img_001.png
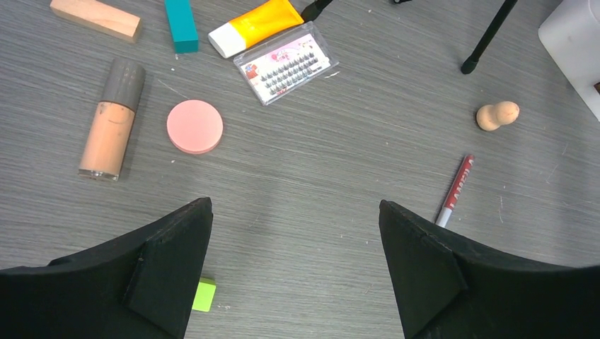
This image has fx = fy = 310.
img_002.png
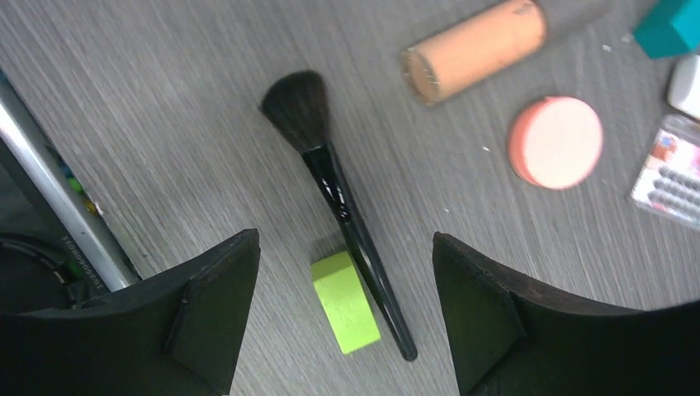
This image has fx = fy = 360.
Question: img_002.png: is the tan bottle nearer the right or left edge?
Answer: right

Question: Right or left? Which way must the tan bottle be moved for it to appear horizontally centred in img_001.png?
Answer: right

